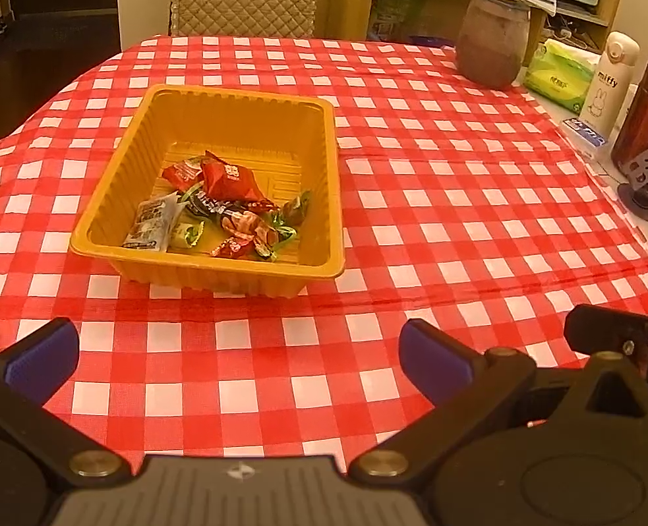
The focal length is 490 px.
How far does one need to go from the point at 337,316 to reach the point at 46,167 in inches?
14.28

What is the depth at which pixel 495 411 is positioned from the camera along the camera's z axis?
8.1cm

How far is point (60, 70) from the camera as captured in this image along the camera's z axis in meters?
2.12

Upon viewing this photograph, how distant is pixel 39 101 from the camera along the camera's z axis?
1.90m

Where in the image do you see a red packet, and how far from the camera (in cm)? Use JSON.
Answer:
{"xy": [230, 178], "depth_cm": 45.5}

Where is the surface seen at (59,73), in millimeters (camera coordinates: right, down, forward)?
(-1336, -958, 2111)

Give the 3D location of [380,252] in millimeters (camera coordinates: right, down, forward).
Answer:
(57, -10, 490)

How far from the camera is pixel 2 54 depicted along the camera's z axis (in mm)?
2203

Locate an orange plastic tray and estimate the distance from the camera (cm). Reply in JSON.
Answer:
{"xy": [154, 129], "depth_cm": 50.5}

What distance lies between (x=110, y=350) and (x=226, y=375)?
0.10 meters

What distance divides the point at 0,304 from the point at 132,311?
0.405 ft

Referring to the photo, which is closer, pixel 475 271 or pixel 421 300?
pixel 421 300

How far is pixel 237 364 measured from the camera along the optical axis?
0.38 metres

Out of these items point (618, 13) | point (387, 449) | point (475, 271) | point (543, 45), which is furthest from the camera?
point (618, 13)

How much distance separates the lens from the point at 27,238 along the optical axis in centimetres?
42.0

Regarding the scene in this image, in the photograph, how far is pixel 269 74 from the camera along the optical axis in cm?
71.4

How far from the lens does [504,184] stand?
60.7cm

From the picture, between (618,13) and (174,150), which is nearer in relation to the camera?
(174,150)

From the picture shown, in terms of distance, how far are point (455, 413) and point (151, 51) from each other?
2.695 ft
